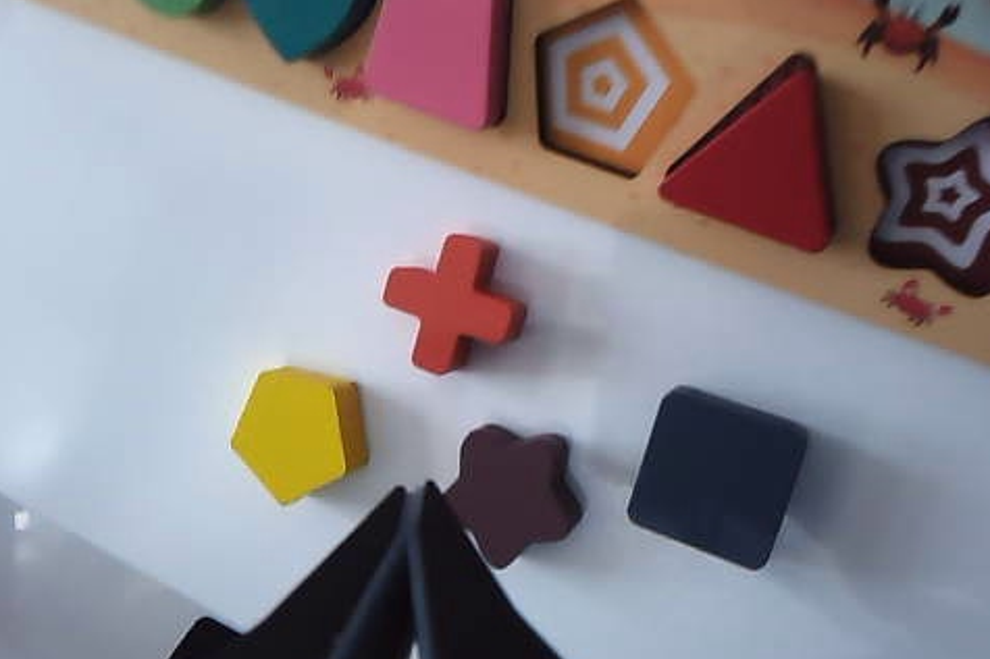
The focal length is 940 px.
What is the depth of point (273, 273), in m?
0.252
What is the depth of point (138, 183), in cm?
26.4
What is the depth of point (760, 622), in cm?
22.0
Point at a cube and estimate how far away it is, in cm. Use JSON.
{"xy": [718, 472], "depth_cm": 20.7}
